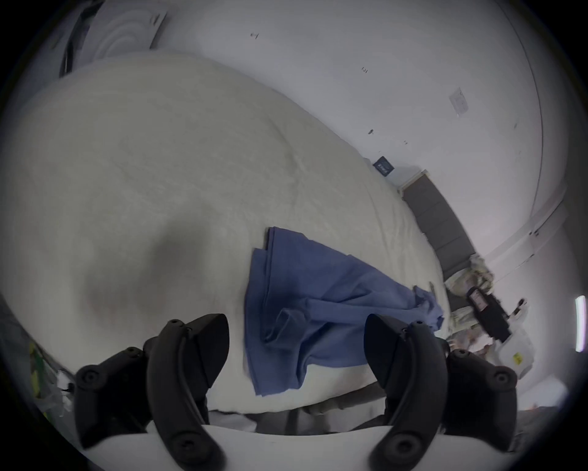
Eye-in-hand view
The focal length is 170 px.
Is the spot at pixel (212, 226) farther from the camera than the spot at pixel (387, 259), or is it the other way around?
the spot at pixel (387, 259)

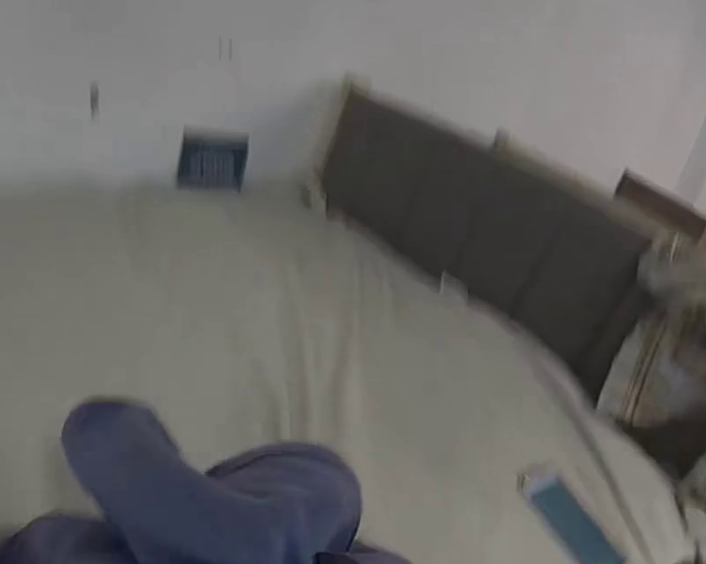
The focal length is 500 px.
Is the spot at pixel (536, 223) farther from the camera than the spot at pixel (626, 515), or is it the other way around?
the spot at pixel (536, 223)

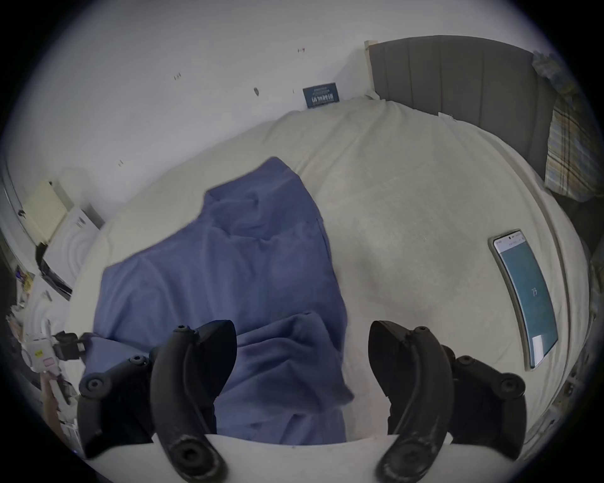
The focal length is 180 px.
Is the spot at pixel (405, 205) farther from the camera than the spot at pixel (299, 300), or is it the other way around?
the spot at pixel (405, 205)

